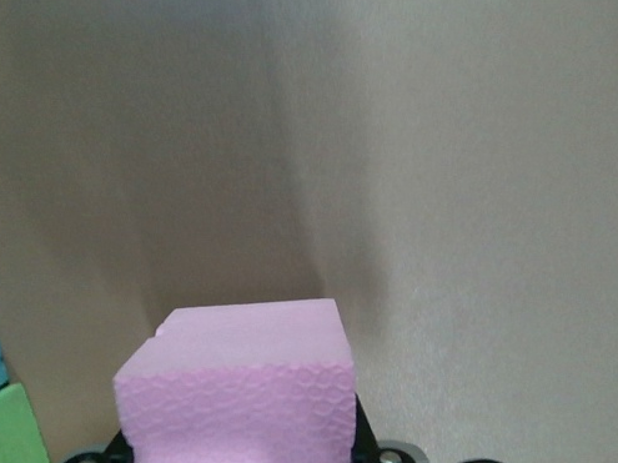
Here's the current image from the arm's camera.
Query: How much distance separates the camera from the point at (617, 449) in mm? Roughly is fine. Say it as you would aloud.
Result: one hundred ninety-six millimetres
Query: How much distance separates the camera from the point at (593, 122) in mm? Roughly is fine. Say it as you would aloud.
Result: one hundred eighty-eight millimetres
Query: How much distance separates the camera from the point at (558, 97) in mm? Roughly is fine. Say it as you would aloud.
Result: one hundred eighty-eight millimetres
Query: How much distance separates the camera from the point at (279, 436) in mm? Roughly is fine. Say it as you would aloud.
Result: one hundred sixteen millimetres
Query: How much distance separates the camera from the point at (38, 333) in mm? Roughly is fine. Say it as you would aloud.
Result: one hundred ninety-nine millimetres
